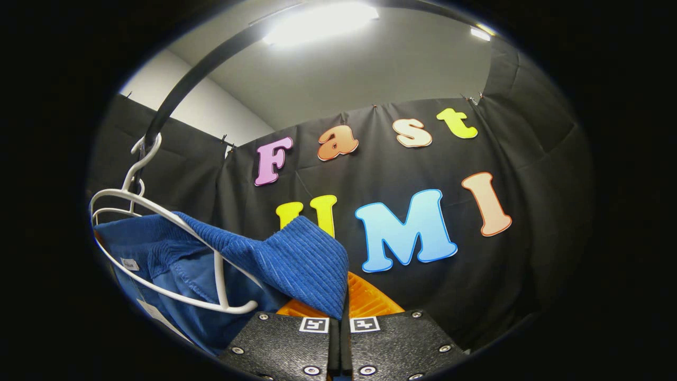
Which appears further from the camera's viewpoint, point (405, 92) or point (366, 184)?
point (405, 92)

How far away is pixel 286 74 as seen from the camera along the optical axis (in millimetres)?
1710

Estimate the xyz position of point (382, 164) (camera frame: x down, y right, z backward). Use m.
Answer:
(-0.160, 0.211, -0.789)

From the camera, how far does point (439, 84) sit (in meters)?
1.840

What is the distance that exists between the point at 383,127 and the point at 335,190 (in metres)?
0.491

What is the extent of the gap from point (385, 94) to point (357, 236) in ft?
8.636

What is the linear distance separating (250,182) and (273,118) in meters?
2.175

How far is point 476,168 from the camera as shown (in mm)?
609

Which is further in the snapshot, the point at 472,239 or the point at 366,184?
the point at 366,184

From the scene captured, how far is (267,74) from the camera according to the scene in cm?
163.4

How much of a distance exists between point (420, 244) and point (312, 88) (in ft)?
8.455

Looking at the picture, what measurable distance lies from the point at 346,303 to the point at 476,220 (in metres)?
0.718

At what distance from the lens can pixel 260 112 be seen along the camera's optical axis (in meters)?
2.346

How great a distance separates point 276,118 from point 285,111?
0.803 feet

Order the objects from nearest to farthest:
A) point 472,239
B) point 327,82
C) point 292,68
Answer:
point 472,239 → point 292,68 → point 327,82

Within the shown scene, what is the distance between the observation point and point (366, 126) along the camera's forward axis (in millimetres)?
926

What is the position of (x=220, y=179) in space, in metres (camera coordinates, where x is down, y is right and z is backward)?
(-0.125, -0.858, -1.021)

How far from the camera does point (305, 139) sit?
1.027m

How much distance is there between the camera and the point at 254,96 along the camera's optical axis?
1.964 meters

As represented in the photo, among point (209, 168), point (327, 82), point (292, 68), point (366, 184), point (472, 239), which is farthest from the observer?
point (327, 82)

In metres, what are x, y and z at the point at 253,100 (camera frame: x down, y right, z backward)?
(-1.662, -1.335, -2.042)

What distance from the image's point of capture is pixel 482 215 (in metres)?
0.521

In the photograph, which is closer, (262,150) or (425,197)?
(425,197)
